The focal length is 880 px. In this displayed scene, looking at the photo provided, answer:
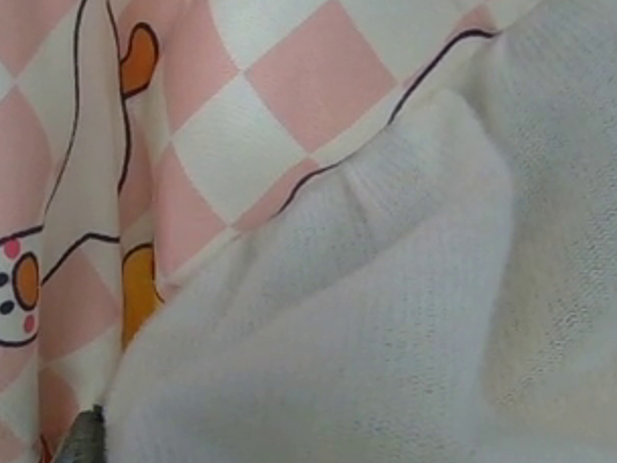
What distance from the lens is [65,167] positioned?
0.126m

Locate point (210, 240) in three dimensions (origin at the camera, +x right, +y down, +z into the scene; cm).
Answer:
(-1.5, 0.1, 13.4)

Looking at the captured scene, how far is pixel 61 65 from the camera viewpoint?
12.4 cm

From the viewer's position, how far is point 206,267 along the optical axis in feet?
0.433

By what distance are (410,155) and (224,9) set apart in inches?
1.38

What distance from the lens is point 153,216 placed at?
13.7 centimetres

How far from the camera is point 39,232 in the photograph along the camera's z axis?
12.5cm

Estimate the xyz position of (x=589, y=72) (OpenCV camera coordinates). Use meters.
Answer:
(0.039, -0.022, 0.138)

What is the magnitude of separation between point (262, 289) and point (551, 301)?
3.9 cm

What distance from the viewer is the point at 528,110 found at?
0.136m

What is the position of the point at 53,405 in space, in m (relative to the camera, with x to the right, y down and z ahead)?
(-0.040, 0.027, 0.131)

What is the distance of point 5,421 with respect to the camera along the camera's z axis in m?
0.125

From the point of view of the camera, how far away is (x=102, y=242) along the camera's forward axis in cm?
13.2

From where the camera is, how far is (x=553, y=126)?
136 mm
